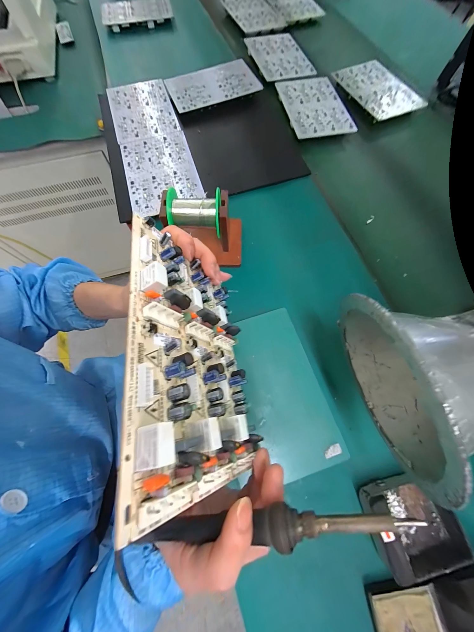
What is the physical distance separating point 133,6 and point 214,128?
1.759 ft

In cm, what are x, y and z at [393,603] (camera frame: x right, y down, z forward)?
(16.4, 30.2, 22.1)

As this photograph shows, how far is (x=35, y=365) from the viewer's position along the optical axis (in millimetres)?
244

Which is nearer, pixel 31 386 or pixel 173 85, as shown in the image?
pixel 31 386

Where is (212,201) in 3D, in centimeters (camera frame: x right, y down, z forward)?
(-3.5, -16.7, 30.7)

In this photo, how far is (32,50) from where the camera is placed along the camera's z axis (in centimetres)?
56.0

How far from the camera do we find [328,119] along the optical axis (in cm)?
47.0

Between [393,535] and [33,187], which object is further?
[33,187]

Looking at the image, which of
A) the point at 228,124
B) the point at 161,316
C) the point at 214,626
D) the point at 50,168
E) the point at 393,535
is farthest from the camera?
the point at 214,626

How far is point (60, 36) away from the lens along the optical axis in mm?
668

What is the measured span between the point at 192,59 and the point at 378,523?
1190mm

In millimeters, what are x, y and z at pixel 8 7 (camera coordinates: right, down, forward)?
(-607, -820, 560)

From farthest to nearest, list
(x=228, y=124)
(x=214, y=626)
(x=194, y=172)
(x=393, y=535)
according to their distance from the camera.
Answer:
(x=214, y=626), (x=228, y=124), (x=194, y=172), (x=393, y=535)

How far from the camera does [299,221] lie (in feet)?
1.433

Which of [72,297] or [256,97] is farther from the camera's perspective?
[256,97]

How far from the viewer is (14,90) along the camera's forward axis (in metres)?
0.586

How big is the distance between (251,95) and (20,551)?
810 mm

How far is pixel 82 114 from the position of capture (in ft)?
1.884

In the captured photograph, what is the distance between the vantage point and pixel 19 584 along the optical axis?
0.642 ft

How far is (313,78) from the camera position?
0.519 metres

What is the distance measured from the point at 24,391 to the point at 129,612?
0.739 feet

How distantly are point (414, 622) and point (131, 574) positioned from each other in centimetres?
29.3

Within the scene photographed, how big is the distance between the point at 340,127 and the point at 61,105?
751 mm
